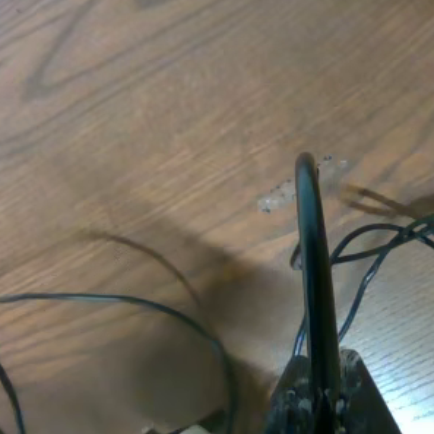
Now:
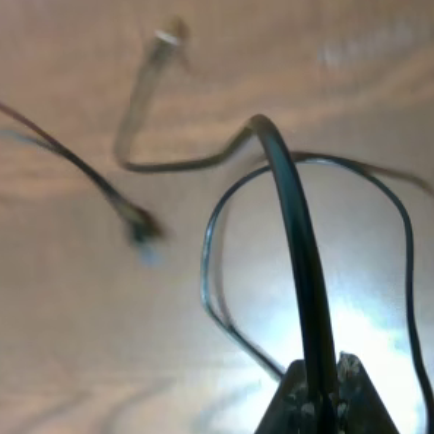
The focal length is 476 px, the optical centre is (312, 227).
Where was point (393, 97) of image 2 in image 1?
[331, 223]
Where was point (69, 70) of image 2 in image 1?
[55, 264]
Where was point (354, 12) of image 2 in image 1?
[280, 162]
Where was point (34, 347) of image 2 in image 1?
out of view
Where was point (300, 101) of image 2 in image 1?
[253, 245]
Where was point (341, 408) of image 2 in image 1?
on the gripper
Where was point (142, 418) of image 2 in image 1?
out of view
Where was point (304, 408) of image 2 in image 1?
on the gripper
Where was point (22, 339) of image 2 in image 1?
out of view
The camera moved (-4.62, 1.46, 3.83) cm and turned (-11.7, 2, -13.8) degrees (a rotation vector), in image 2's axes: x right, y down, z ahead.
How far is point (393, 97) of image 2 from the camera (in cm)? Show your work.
Match in image 1: (331, 223)
Lens distortion: small
With the camera's turn undone = (331, 223) rotated by (11.7, -2, 13.8) degrees = (327, 128)
Disparity in x = 327 - 393 = -66 px
Pixels from centre = 327 - 312 = 15 px
Depth = (focal length × move right - pixels from centre × move ahead) / disparity = (476 × (-4.62) - 15 × 3.83) / (-66) = (-2199.12 - 57.45) / (-66) = -2256.57 / (-66) = 34.2 cm
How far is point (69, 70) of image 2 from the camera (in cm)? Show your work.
Match in image 1: (55, 264)
Lens distortion: small
With the camera's turn undone = (55, 264) rotated by (11.7, -2, 13.8) degrees = (39, 100)
Disparity in x = 39 - 69 = -30 px
Pixels from centre = 39 - 312 = -273 px
Depth = (focal length × move right - pixels from centre × move ahead) / disparity = (476 × (-4.62) - (-273) × 3.83) / (-30) = (-2199.12 - (-1045.59)) / (-30) = -1153.53 / (-30) = 38.5 cm
